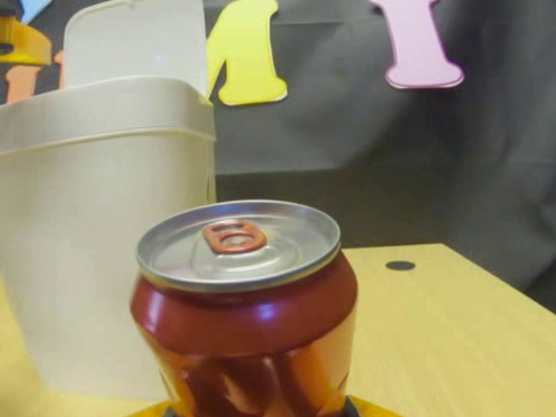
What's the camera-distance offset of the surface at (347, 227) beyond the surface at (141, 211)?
50.0cm.
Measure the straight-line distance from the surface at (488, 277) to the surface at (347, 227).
32.0cm.
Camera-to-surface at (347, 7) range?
68.4cm.
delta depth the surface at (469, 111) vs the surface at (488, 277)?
14.5cm.
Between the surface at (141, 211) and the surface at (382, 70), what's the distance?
62.0cm.
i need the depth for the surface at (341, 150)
71.5cm.
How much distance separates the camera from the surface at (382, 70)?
67.7cm.
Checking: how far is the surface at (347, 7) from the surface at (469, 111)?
36.4cm.
